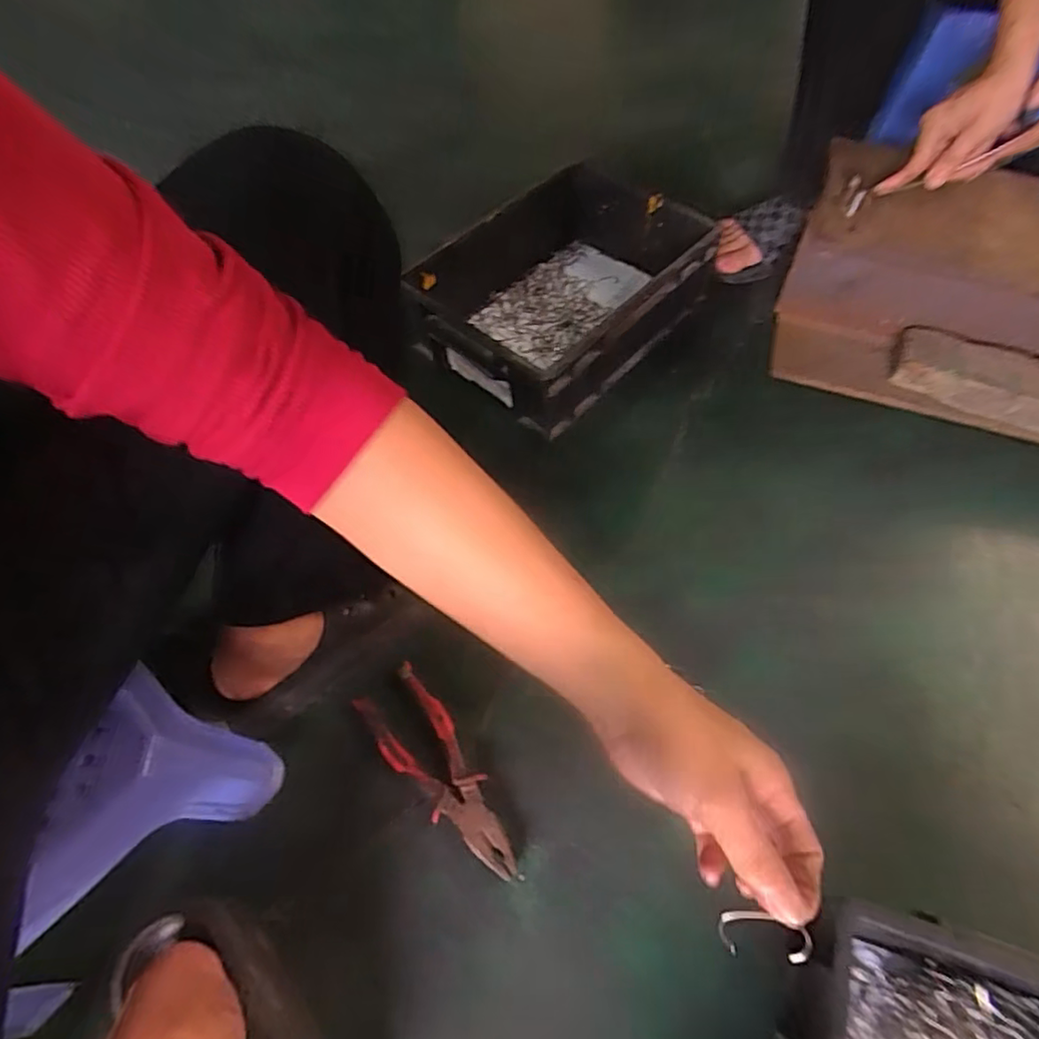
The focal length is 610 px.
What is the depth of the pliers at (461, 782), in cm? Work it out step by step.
Edges: (367, 697), (508, 881)
Actual size parallel to the image plane ≈ 20.4 cm
Size in pixels = √((508 − 367)² + (881 − 697)²) = 232 px
Distance = focal length × actual size ÷ size in pixels = 610 × 20.4 ÷ 232 = 53.6 cm
